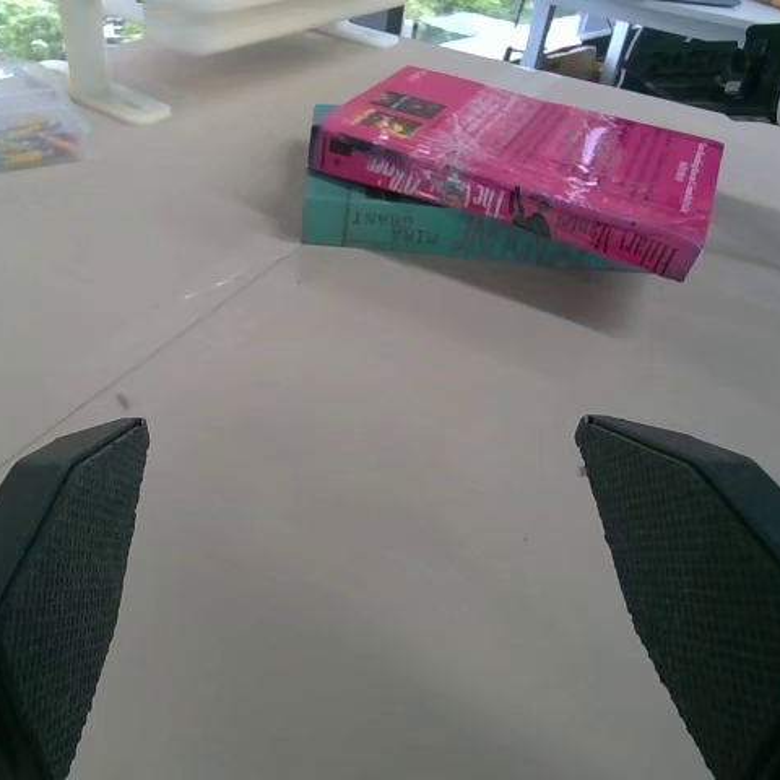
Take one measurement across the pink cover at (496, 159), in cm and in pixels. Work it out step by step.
Real size ≈ 21.7 cm
Endpoints: (328, 118), (711, 213)
Apparent size = √((711 - 328)² + (213 - 118)²) = 395 px
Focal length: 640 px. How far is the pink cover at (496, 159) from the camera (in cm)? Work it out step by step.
Depth = focal length × real size / apparent size = 640 × 21.7 / 395 = 35.2 cm
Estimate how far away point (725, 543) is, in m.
0.068
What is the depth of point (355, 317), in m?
0.318
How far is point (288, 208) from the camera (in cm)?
38.8
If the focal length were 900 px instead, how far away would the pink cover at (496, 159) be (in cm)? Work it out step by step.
Depth = focal length × real size / apparent size = 900 × 21.7 / 395 = 49.4 cm
